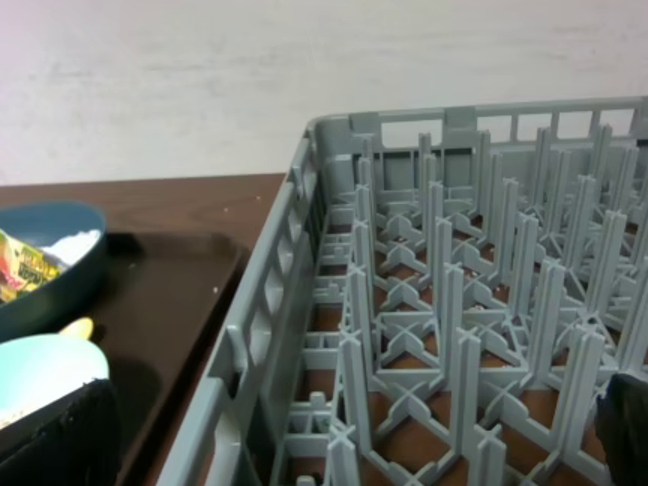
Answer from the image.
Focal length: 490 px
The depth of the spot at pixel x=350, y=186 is 514 mm.
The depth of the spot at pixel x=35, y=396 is 310 mm.
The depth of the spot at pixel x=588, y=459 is 236 mm.
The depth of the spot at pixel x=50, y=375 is 311 mm.
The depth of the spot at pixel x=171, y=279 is 443 mm.
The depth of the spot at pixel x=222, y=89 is 585 mm.
